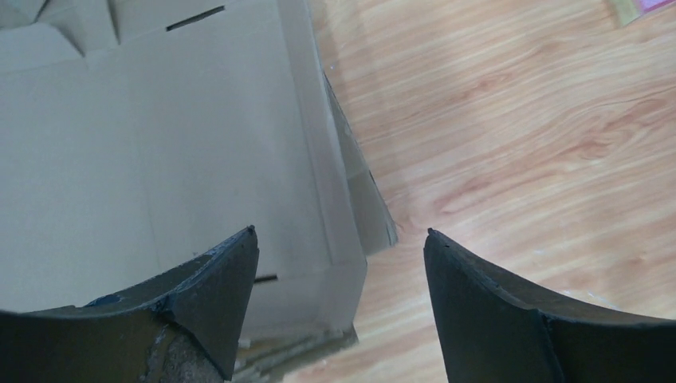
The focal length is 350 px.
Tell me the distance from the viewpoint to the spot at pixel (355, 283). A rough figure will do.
24 centimetres
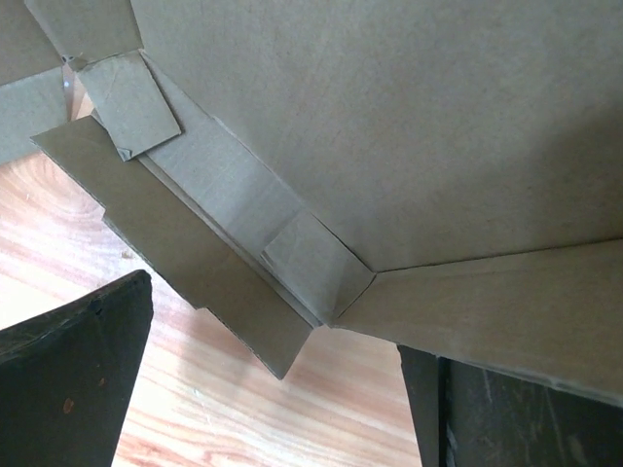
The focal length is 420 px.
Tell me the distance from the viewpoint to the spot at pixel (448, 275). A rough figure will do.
11 centimetres
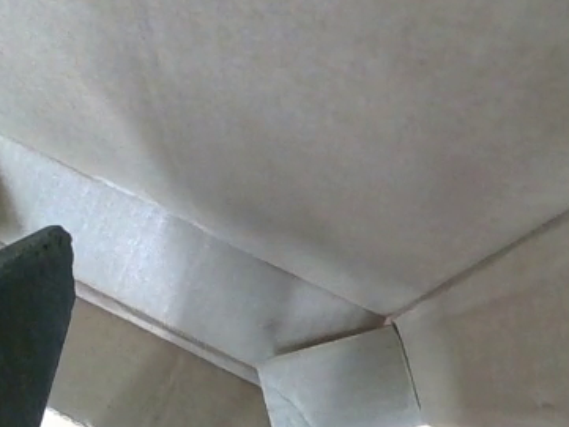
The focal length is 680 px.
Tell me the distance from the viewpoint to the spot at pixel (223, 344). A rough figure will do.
19 centimetres
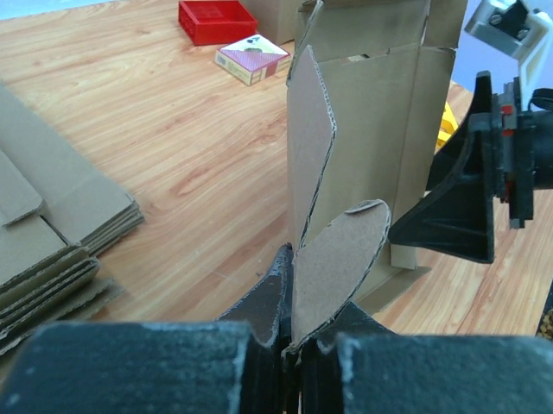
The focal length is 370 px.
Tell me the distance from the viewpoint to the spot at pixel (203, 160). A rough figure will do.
41 centimetres
